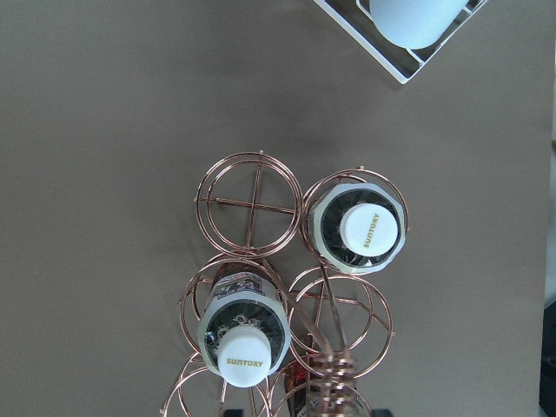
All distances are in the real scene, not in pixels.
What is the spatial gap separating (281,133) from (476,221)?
239 mm

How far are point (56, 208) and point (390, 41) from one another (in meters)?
0.398

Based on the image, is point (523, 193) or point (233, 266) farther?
point (523, 193)

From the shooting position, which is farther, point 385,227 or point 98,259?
point 98,259

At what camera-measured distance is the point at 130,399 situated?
0.436m

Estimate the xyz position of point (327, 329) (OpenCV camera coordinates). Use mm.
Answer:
(53, 130, 444)

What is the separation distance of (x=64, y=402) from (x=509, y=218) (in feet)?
1.733

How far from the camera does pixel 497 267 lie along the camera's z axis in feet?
1.484

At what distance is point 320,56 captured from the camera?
44.5 centimetres

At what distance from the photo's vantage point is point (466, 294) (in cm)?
45.1

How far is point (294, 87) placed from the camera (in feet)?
1.457

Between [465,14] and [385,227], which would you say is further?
[465,14]

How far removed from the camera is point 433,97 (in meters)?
0.450

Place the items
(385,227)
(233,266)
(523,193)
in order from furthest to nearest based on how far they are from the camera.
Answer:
(523,193)
(233,266)
(385,227)

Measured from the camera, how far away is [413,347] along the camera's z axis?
44.8 cm

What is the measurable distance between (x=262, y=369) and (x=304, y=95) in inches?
11.54

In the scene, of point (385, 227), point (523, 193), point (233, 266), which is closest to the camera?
point (385, 227)

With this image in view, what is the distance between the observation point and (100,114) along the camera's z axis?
1.428 ft

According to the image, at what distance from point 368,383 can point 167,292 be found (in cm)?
24.3

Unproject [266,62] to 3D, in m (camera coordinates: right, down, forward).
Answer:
(-0.013, -0.162, 0.443)

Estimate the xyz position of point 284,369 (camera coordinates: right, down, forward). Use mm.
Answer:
(7, 171, 436)

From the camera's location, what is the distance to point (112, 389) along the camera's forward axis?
17.14 inches

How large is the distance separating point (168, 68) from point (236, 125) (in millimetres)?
96
